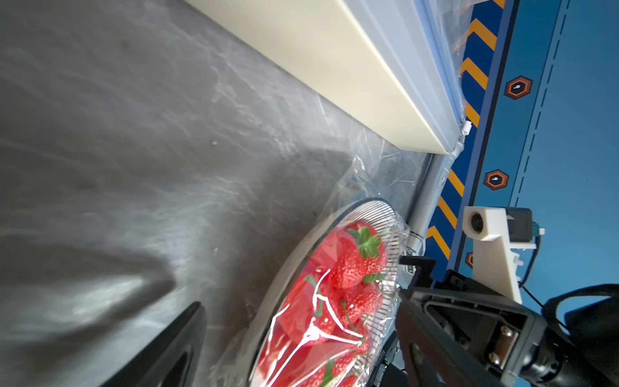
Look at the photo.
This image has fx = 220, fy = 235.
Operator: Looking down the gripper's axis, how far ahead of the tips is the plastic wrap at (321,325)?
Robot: 25 mm or so.
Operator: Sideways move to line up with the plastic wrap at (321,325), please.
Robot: It comes to 12 mm to the right.
